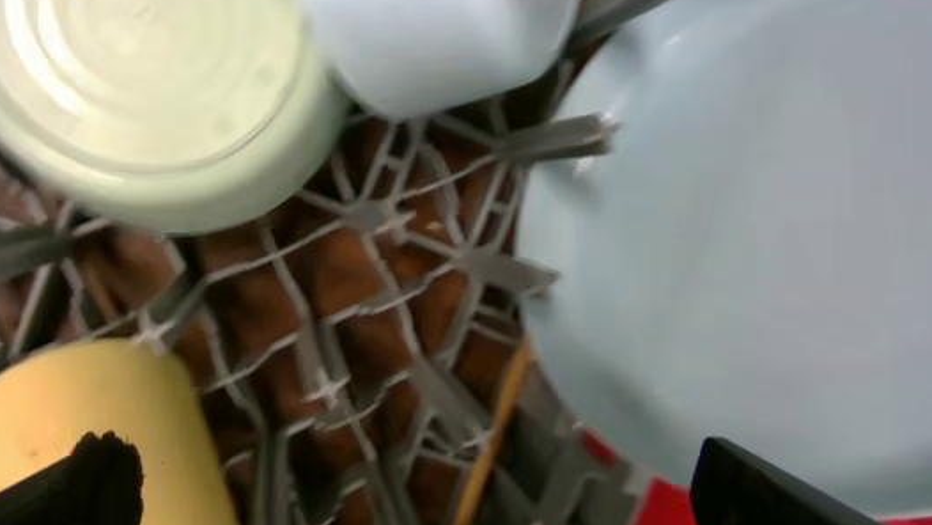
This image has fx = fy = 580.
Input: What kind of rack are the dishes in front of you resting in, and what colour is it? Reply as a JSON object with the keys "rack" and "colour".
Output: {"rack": "dish rack", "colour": "grey"}
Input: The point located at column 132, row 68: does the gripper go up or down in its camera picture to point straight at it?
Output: up
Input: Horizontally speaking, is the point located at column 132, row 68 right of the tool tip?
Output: no
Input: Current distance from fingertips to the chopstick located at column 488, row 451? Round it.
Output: ~18 centimeters
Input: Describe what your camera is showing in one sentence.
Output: A blurry close-up looks down on a grey rack with upright prongs, holding a large pale plate or dish, a cream-coloured round item, a white item, a yellow rounded item and a thin wooden stick, with the dark tips of my gripper at the bottom corners.
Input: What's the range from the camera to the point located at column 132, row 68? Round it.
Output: ~15 centimeters
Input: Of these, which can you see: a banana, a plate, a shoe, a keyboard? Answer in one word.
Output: Plate
